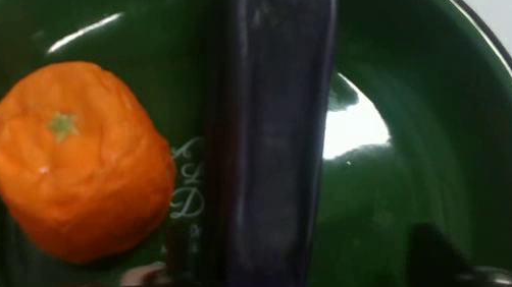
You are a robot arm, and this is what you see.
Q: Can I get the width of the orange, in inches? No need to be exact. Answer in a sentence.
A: Edge to edge, the orange spans 2 inches.
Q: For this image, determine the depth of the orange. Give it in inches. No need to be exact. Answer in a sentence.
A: The orange lies at roughly 7 inches from the camera.
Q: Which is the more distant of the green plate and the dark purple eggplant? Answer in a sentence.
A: Of the green plate and the dark purple eggplant, the camera is farther from the green plate.
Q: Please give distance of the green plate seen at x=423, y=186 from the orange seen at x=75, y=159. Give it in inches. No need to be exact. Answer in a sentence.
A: A string stretched from the green plate to the orange would measure 5 inches.
